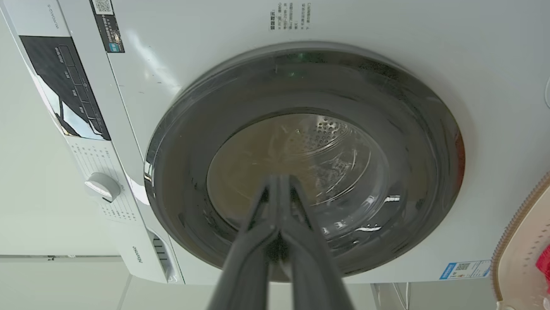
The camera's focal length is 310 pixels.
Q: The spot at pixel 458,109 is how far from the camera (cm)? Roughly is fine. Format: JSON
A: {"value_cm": 44}
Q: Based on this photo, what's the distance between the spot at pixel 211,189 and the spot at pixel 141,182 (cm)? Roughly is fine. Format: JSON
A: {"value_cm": 12}
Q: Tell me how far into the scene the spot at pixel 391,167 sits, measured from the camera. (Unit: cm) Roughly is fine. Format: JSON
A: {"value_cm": 50}
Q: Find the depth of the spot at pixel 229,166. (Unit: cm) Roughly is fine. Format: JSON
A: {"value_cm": 52}
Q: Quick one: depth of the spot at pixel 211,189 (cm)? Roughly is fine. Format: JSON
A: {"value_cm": 54}
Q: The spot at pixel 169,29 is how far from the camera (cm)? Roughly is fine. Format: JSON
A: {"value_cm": 37}
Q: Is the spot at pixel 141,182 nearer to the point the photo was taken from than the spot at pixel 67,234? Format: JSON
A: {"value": true}
